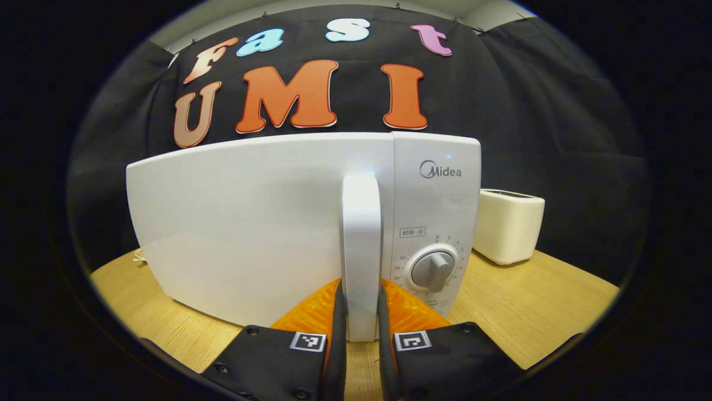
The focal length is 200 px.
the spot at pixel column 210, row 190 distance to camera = 126 millimetres
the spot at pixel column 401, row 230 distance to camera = 140 millimetres
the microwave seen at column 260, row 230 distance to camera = 136 millimetres
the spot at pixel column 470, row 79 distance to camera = 536 millimetres
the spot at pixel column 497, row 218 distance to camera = 329 millimetres
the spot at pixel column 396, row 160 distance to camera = 128 millimetres
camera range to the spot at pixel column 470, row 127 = 574 millimetres
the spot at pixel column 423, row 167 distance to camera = 130 millimetres
